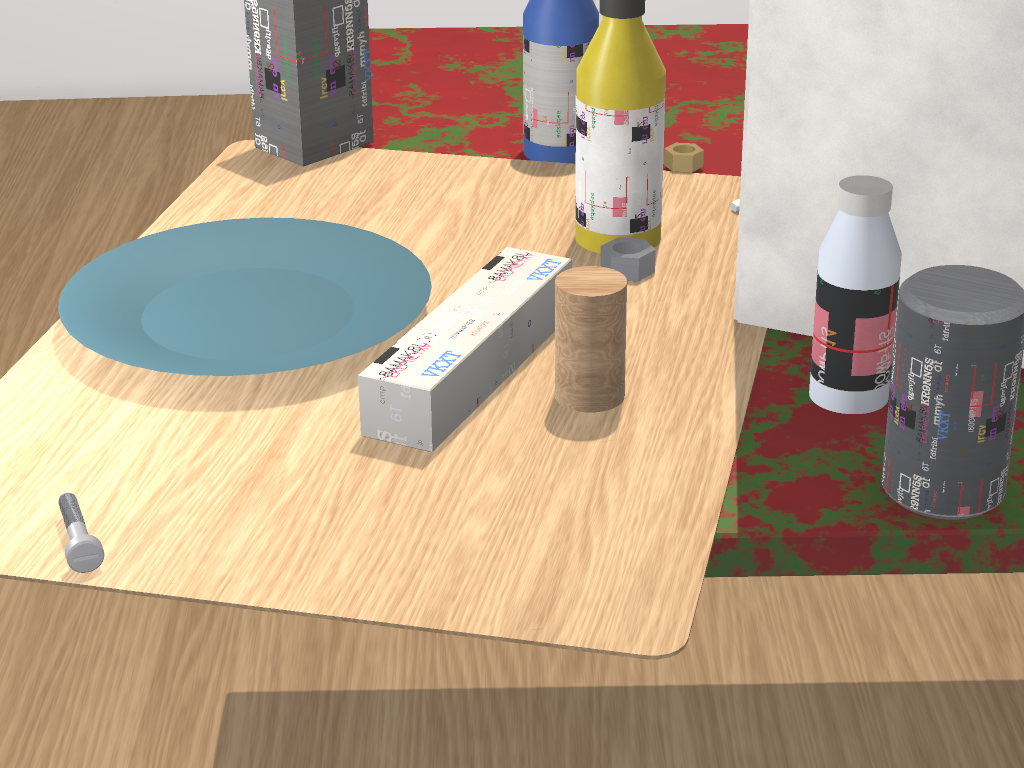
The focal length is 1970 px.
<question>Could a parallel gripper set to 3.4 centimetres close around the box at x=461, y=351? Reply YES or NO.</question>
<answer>NO</answer>
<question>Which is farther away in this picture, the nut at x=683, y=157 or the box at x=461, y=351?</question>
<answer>nut</answer>
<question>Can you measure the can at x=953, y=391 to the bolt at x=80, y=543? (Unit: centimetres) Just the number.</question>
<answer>45.0</answer>
